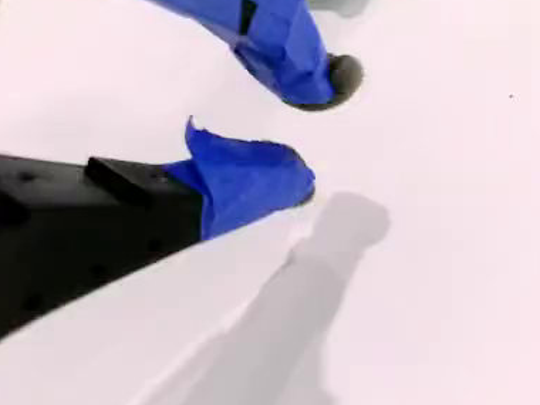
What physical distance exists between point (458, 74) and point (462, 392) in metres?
0.103

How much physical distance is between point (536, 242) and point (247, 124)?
4.41 inches

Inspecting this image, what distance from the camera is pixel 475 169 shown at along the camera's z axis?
5.94 inches

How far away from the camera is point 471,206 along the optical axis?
0.144 m

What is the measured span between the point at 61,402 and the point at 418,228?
103mm

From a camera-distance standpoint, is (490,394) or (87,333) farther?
(87,333)

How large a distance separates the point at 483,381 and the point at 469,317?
15 millimetres

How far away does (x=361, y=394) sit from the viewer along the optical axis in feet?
0.423

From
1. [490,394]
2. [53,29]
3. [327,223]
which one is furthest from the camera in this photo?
[53,29]

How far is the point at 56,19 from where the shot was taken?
353 millimetres

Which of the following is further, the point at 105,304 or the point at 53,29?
the point at 53,29

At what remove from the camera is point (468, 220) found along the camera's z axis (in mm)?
142

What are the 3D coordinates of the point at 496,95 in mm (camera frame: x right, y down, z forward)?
(63, -33, 163)

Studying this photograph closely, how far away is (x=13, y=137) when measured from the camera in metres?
0.284

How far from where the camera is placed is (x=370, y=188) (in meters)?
0.164

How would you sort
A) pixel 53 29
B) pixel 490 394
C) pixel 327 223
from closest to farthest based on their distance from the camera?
pixel 490 394 < pixel 327 223 < pixel 53 29

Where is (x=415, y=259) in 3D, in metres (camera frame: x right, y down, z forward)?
(0.035, 0.015, 0.142)

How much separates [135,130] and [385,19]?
104mm

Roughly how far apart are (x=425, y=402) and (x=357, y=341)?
0.87 inches

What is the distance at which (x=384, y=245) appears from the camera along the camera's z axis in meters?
0.150

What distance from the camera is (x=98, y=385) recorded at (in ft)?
0.547

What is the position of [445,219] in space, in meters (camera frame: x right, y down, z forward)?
(0.043, 0.005, 0.146)

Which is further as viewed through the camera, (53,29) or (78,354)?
(53,29)
